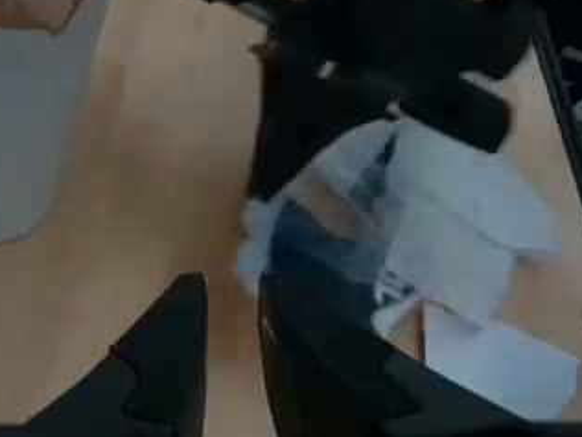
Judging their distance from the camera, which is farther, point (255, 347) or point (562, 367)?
point (562, 367)

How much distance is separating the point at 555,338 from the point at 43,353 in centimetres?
29.1

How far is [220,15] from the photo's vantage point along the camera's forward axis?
0.413 m

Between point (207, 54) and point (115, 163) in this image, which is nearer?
point (115, 163)

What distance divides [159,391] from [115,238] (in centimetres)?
24.5

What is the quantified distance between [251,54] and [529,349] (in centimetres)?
24.5

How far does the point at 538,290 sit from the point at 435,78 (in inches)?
7.81

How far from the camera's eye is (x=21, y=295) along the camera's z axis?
10.28 inches

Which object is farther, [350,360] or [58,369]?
[58,369]

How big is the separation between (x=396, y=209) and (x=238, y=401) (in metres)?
0.153

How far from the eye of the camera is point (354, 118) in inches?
10.59

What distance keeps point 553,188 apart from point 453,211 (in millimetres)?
107

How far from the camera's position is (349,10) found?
24.6 centimetres

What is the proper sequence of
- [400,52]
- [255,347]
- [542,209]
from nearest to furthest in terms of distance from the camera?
[400,52] < [255,347] < [542,209]

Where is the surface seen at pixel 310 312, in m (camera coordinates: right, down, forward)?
(0.002, 0.014, 0.089)

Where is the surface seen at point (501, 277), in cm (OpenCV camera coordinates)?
(12.1, 3.4, 38.0)

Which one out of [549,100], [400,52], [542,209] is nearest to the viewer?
[400,52]

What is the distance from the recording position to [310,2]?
257 mm

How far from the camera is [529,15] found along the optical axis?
254 millimetres

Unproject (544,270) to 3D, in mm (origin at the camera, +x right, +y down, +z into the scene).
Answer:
(155, 32, 408)

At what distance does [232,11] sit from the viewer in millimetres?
421

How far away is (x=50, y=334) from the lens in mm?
258

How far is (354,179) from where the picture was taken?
36.7 centimetres
